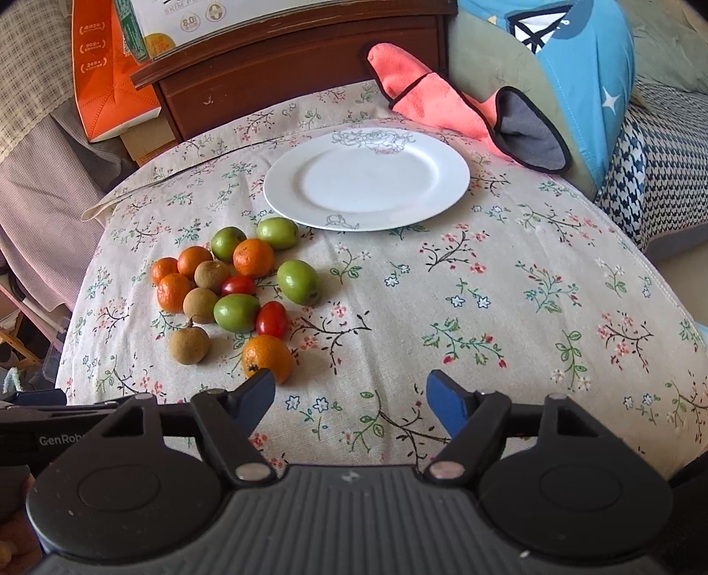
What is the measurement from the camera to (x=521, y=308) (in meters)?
0.207

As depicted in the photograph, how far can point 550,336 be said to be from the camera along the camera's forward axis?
19.0 centimetres

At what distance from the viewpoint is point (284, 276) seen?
0.738 feet

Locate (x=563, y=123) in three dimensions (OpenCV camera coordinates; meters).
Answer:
(0.233, -0.189, 0.265)

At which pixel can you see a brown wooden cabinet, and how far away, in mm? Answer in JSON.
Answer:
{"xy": [288, 66], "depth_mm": 388}

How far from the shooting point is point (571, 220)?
0.815 feet

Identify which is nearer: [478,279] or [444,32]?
[478,279]

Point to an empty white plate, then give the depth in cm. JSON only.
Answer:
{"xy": [367, 178], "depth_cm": 31.6}

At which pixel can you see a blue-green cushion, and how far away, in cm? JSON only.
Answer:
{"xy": [562, 66], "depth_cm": 22.2}

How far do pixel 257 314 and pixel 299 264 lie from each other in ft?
0.146

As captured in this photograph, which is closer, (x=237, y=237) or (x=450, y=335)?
(x=450, y=335)

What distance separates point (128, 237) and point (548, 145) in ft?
1.681

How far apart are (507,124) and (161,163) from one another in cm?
48.7

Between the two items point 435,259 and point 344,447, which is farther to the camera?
point 435,259

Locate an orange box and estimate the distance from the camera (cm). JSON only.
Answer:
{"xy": [105, 89], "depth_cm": 38.0}

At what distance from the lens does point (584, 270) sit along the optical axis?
21.7 centimetres

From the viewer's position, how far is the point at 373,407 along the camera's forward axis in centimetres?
18.1

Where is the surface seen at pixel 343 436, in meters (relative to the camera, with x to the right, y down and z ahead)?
(-0.004, 0.078, 0.174)

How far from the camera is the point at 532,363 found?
18.2cm

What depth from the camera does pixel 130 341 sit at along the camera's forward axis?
0.239 meters

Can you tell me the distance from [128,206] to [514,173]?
1.675ft

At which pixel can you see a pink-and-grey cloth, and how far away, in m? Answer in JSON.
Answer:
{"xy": [465, 110], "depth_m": 0.343}
